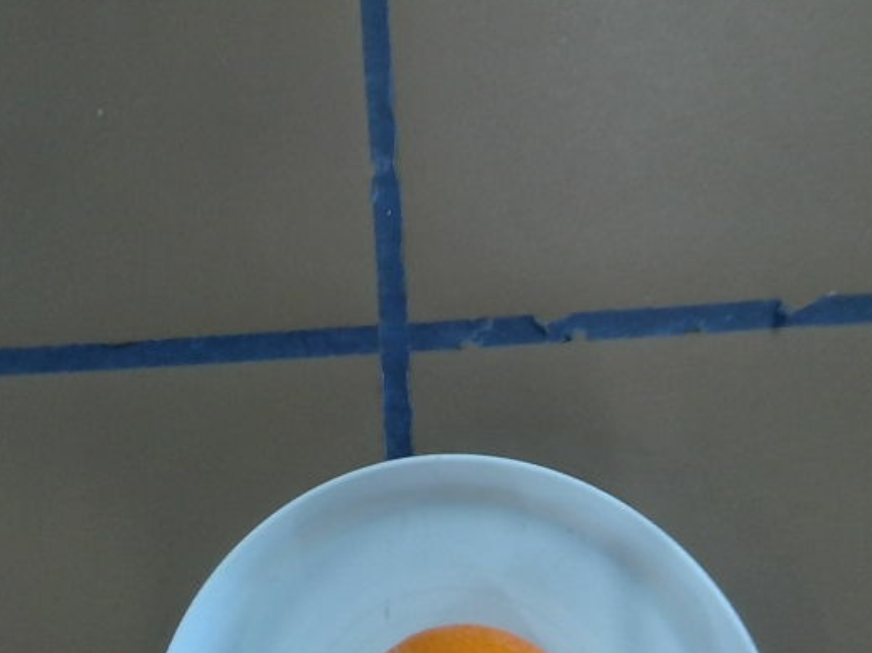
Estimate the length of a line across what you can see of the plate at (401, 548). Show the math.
Actual size ≈ 16.2 cm
Edge pixels: (187, 610), (732, 610)
Size in pixels = 732 − 187 = 545 px
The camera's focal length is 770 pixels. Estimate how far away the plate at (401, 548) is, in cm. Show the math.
Depth = focal length × actual size / size in pixels = 770 × 16.2 / 545 = 22.9 cm
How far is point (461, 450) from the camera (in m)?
0.254
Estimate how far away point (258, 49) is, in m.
0.280
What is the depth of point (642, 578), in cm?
23.6
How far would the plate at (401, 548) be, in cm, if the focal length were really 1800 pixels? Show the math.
Depth = focal length × actual size / size in pixels = 1800 × 16.2 / 545 = 53.5 cm
